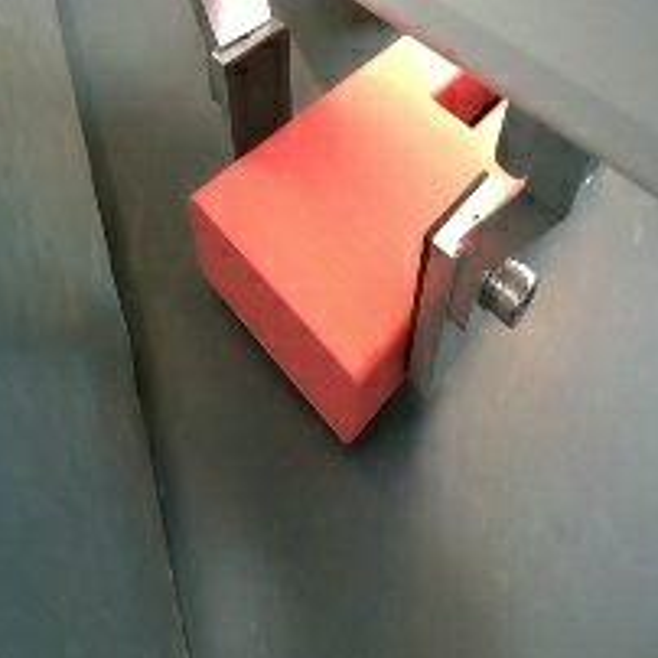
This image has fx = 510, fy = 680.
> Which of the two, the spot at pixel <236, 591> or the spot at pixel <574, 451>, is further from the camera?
The spot at pixel <574, 451> is further.
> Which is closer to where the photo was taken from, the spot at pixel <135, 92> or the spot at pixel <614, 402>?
That would be the spot at pixel <614, 402>.
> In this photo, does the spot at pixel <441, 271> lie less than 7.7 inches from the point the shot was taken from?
Yes
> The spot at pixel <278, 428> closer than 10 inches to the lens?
Yes
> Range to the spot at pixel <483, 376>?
Around 6.0 inches.
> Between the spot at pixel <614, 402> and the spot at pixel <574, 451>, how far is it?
Around 0.8 inches.
